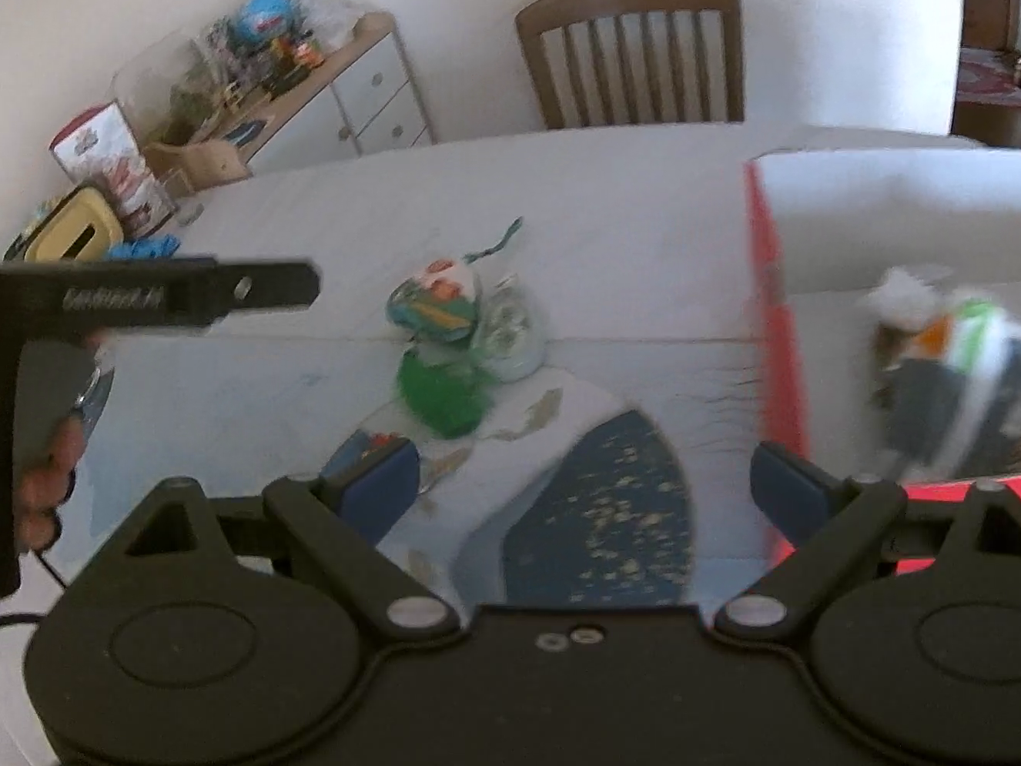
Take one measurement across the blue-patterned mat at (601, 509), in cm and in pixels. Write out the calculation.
Actual size ≈ 9.1 cm
Opposite edges: (527, 509), (691, 509)
Apparent size = 691 - 527 = 164 px
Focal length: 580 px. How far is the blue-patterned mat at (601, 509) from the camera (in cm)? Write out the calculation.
Depth = focal length · actual size / apparent size = 580 · 9.1 / 164 = 32.2 cm
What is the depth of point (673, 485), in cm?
30.5
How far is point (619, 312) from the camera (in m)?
0.405
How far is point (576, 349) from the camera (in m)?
0.389
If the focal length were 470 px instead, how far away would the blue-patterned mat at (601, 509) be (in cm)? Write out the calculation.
Depth = focal length · actual size / apparent size = 470 · 9.1 / 164 = 26.1 cm
